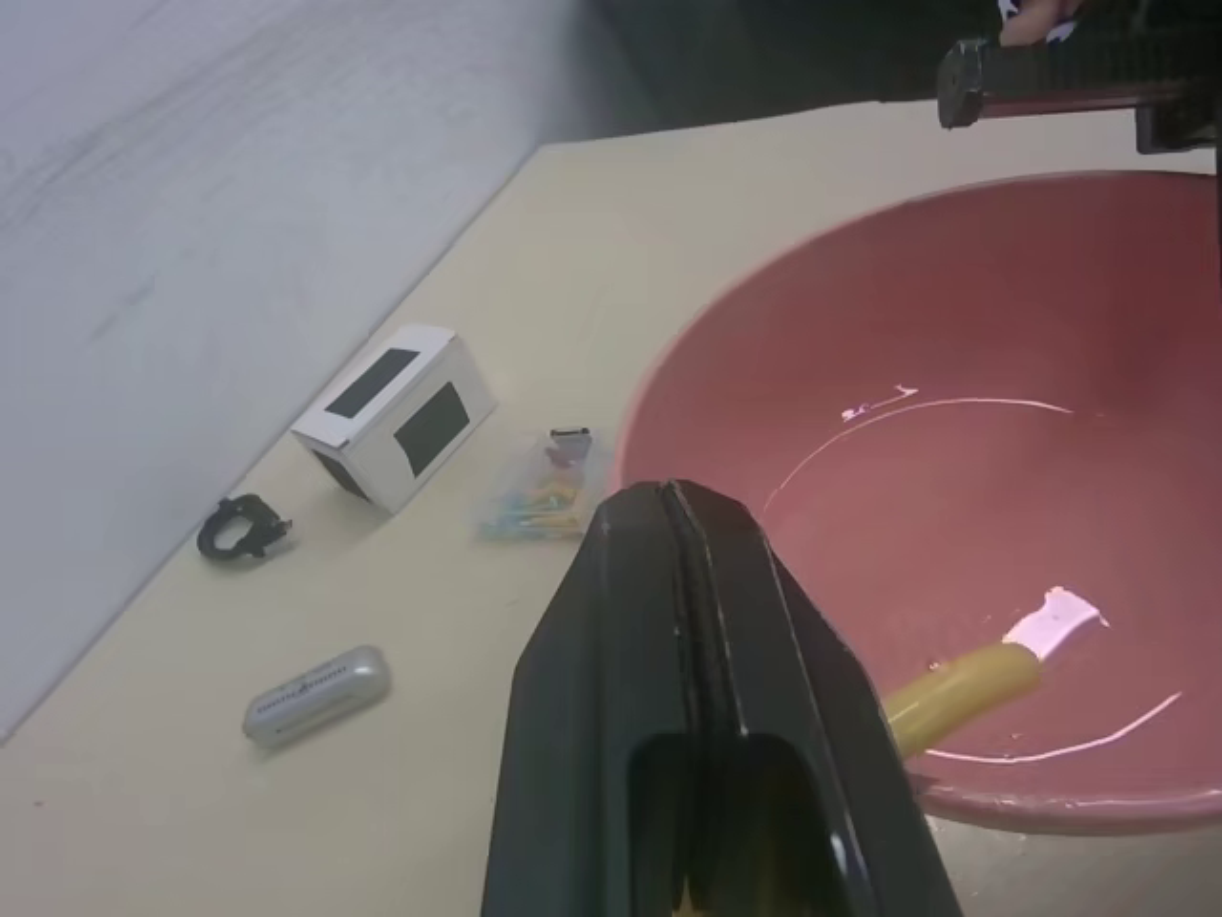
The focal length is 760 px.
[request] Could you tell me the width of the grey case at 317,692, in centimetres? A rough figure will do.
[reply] I'd say 3 cm.
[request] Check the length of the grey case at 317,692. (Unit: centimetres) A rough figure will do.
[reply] About 8 cm.
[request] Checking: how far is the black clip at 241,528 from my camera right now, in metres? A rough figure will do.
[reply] It's roughly 0.54 m from the lens.
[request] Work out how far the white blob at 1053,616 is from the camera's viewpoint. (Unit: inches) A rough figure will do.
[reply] It's about 6 in away.
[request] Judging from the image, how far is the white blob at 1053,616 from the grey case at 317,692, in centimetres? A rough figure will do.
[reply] roughly 34 cm
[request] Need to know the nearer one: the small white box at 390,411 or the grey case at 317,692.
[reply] The closer one is the grey case.
